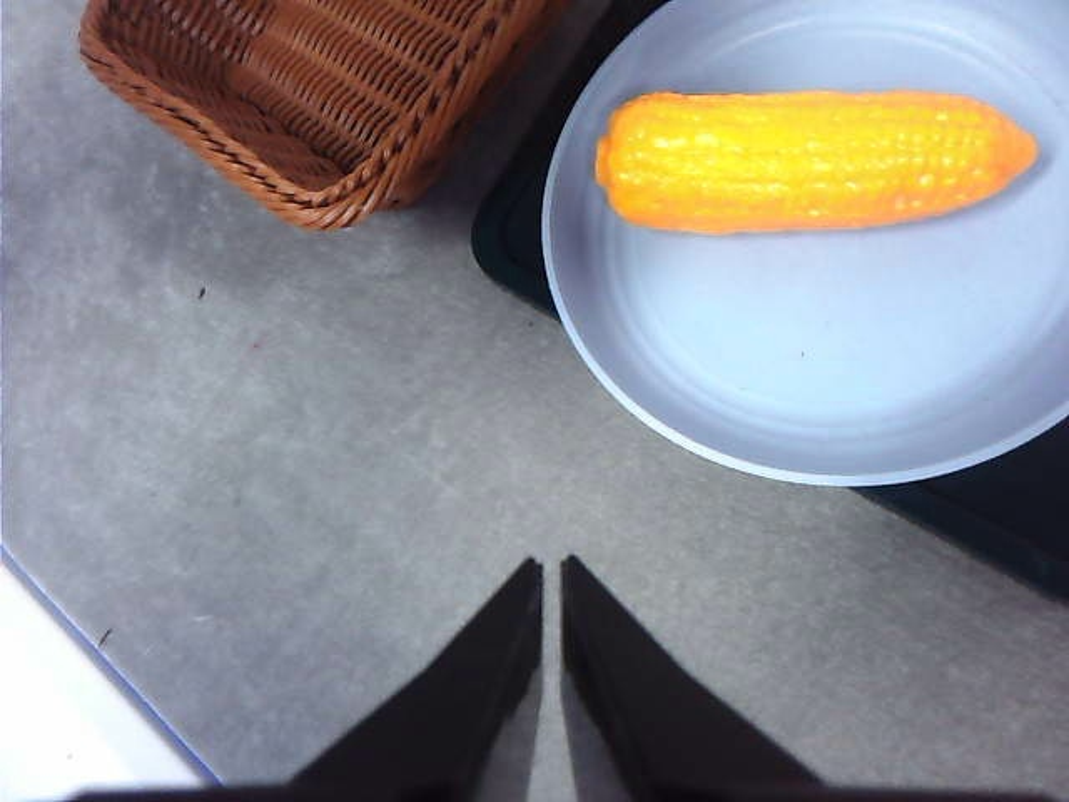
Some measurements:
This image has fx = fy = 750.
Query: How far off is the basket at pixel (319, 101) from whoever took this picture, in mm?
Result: 355 millimeters
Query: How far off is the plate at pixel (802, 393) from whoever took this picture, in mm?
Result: 267 millimeters
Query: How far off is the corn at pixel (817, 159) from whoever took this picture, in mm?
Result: 249 millimeters
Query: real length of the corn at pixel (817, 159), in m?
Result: 0.14 meters
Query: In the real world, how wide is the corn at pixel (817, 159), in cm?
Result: 4 centimeters
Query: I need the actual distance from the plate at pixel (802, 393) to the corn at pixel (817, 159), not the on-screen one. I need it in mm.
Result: 79 millimeters
